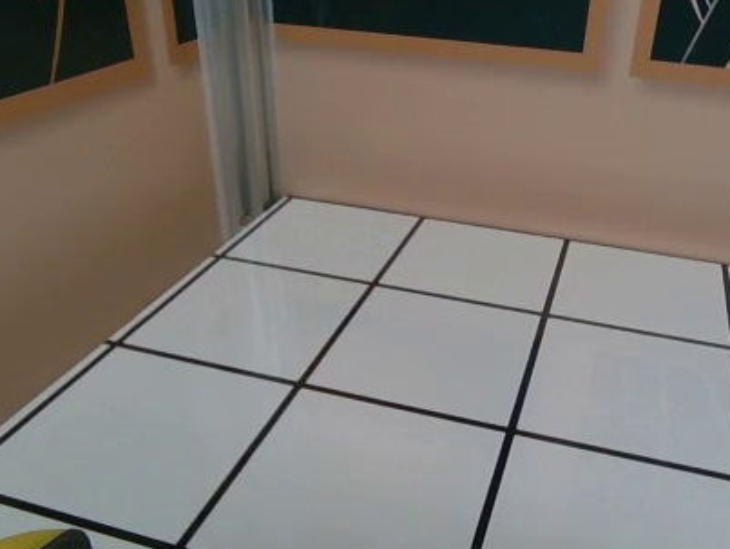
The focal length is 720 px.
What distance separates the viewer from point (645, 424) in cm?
30.4

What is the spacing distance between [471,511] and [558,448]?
0.053m

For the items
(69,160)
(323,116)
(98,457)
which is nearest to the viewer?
(98,457)

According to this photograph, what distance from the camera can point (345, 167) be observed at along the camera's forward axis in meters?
0.542

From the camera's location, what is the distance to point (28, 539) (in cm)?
8.9

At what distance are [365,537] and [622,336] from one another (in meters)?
0.186

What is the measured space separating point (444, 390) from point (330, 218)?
20.2cm

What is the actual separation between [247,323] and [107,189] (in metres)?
0.116

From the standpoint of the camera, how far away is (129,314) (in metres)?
0.444

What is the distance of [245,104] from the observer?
523 millimetres

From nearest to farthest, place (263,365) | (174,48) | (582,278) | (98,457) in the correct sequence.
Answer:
1. (98,457)
2. (263,365)
3. (582,278)
4. (174,48)

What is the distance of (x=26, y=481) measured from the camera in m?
0.286

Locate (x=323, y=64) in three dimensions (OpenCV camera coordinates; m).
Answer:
(-0.028, -0.148, 0.515)

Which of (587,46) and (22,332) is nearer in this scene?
(22,332)

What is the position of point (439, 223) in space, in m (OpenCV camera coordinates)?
(0.051, -0.034, 0.488)

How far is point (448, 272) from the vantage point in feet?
1.409

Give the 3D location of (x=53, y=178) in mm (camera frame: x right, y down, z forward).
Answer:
(-157, -49, 381)

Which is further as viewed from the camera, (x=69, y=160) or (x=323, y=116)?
(x=323, y=116)

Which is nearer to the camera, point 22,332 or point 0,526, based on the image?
point 0,526

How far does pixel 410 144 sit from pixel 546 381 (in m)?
0.238

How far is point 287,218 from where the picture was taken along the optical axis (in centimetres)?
50.0

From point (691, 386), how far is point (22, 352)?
1.072ft

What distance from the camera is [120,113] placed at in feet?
1.404
